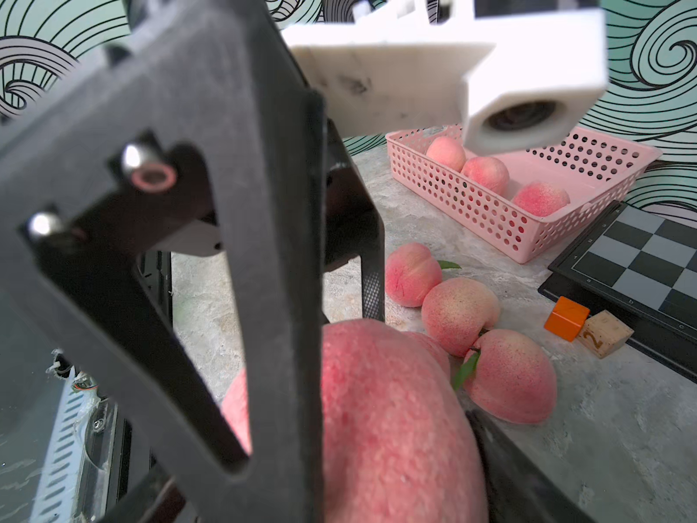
What's the length of the vector from the surface at (603, 113) to the surface at (575, 265) in mm?
=> Straight line: 316 millimeters.
What's the length of the vector from the surface at (372, 241) to the surface at (622, 432) in mm?
=> Straight line: 308 millimeters.
What's the length of the vector from the surface at (597, 310) to the surface at (627, 375) in mm?
=> Straight line: 65 millimeters.
